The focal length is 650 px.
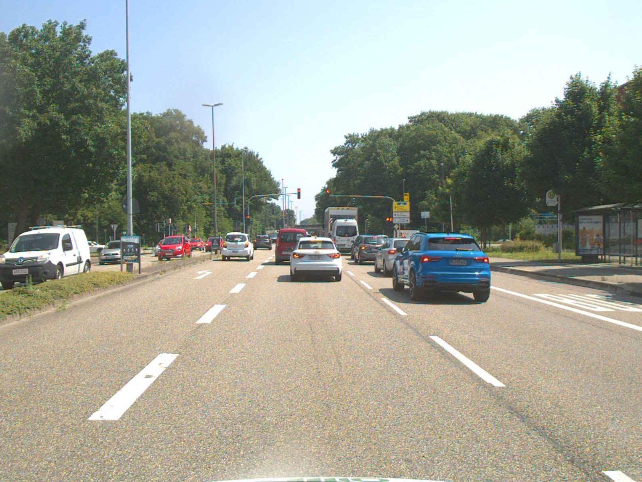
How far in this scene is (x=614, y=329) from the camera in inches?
439

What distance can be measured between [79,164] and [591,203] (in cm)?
3201

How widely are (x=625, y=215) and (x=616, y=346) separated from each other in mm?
23653

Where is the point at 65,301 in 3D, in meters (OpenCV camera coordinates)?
(-5.13, 1.16, 12.87)

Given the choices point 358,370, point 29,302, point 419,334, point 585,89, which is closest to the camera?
point 358,370

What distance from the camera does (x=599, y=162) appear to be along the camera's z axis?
27.1 meters

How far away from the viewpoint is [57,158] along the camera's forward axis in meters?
43.1

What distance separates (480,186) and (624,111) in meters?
20.7

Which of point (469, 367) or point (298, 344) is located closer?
point (469, 367)

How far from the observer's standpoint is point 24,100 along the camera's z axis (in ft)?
139

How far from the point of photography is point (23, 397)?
6102mm

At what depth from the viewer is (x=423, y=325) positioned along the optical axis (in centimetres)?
1127

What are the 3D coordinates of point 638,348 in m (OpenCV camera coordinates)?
(4.51, 1.45, 9.36)

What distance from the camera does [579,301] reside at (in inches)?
630

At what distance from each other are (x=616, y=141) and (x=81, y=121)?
30975mm

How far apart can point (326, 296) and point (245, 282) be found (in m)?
5.22

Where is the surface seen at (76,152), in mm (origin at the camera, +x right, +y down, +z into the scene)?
(-16756, -5793, 43909)

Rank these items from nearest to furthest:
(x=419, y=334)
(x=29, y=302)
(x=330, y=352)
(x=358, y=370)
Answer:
1. (x=358, y=370)
2. (x=330, y=352)
3. (x=419, y=334)
4. (x=29, y=302)

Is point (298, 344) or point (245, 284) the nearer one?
point (298, 344)

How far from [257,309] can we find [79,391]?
717 centimetres

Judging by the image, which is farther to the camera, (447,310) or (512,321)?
(447,310)

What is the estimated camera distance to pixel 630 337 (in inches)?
405

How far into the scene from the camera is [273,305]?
14.4 meters
